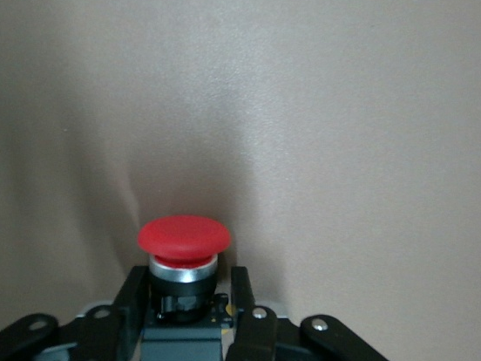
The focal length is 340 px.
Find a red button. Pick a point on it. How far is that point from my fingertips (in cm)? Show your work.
Where the fingertips would meet: at (188, 285), depth ≈ 16.4 cm
Red button: at (181, 241), depth ≈ 13.4 cm
Ahead = object depth - fingertip depth = 13.4 - 16.4 = -3.0 cm
Right of the fingertips ≈ -0.1 cm
Down from the fingertips ≈ -2.9 cm
Distance = √(ahead² + right² + down²) = √((-3.0)² + (-0.1)² + (-2.9)²) = 4.2 cm
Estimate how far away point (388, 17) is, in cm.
15.7
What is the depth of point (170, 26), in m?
0.15
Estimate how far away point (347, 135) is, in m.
0.16
